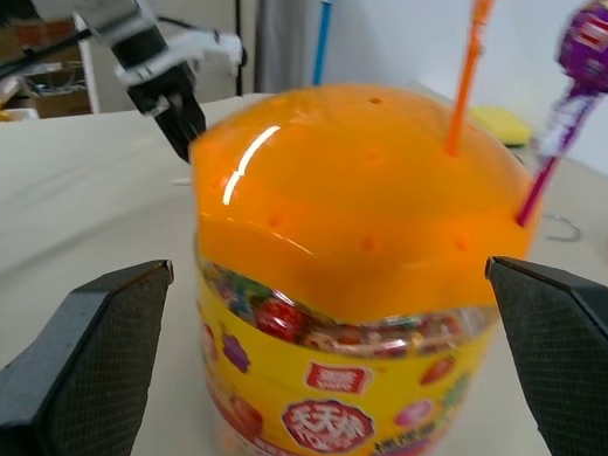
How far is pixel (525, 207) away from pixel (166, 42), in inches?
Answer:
The real-world distance between pixel (525, 207) and pixel (166, 42) is approximately 13.2 inches.
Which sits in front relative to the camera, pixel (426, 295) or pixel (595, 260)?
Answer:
In the comparison between pixel (426, 295) and pixel (595, 260), the closer to the camera is pixel (426, 295).
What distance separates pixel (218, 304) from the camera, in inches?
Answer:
Seen from the camera, pixel (218, 304) lies at a depth of 6.8 inches.
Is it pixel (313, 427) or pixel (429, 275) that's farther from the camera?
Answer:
Depth comparison of pixel (313, 427) and pixel (429, 275): the farther is pixel (313, 427).
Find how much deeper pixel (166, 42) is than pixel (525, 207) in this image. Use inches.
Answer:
Pixel (166, 42) is farther from the camera than pixel (525, 207) by 9.3 inches.
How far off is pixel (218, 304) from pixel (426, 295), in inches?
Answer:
A straight line from pixel (426, 295) to pixel (218, 304) would be 3.0 inches long.
